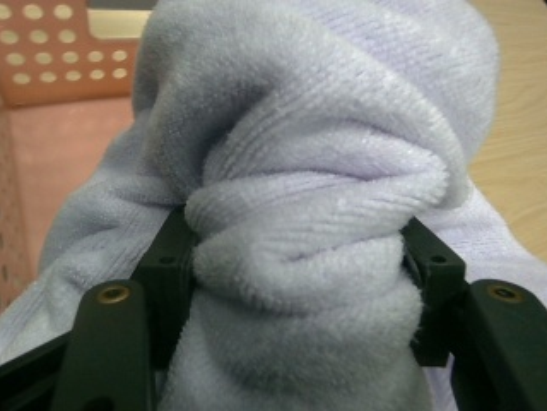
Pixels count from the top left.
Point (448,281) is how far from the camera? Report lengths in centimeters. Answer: 7.4
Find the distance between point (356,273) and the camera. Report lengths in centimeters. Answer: 7.0
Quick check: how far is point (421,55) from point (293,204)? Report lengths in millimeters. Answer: 39
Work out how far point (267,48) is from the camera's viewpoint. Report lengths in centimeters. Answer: 7.0
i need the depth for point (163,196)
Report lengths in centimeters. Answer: 9.5
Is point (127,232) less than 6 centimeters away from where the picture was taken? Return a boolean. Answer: False
